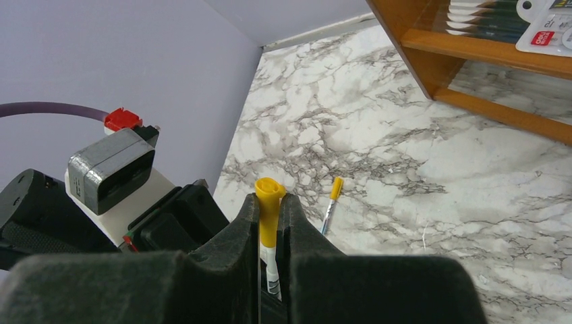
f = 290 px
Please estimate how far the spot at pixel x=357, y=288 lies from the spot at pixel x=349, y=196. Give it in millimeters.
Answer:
490 millimeters.
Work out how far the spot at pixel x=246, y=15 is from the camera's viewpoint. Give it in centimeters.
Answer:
76.8 centimeters.
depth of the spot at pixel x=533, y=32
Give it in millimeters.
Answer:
260 millimeters.
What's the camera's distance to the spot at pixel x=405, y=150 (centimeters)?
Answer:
47.0 centimeters.
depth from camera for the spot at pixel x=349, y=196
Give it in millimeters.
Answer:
510 millimeters.
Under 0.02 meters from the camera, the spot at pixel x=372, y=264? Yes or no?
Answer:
No.
